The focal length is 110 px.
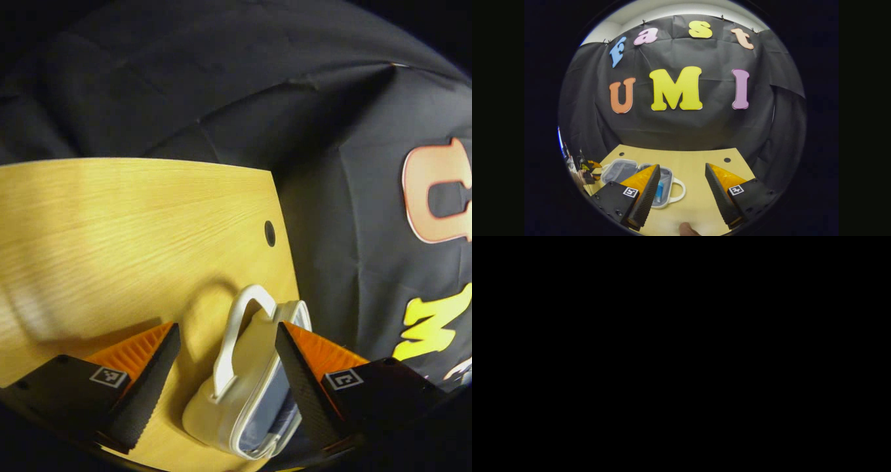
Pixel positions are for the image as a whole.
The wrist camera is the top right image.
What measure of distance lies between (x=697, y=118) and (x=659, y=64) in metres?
0.518

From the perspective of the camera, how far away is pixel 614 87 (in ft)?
2.453

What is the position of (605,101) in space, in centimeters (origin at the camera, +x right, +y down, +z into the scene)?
(-69.2, -27.4, 80.3)

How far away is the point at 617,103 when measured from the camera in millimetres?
795

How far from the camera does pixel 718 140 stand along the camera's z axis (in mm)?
781

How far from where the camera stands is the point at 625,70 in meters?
0.685

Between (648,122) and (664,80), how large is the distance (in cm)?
36.8

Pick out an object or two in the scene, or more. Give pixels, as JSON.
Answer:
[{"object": "blue skin care product", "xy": [659, 193]}]

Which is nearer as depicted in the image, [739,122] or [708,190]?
[708,190]

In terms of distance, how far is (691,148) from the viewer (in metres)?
0.831

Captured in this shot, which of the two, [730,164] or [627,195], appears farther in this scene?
[730,164]

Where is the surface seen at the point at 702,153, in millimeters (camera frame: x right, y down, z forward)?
(172, 224, 793)

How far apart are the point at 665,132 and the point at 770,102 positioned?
0.905m

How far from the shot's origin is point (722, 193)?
0.248 ft

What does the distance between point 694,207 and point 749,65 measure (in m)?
1.053

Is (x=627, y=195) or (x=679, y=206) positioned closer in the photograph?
(x=627, y=195)

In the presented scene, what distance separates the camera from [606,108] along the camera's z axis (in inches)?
32.35

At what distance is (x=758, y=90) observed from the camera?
23.94 inches
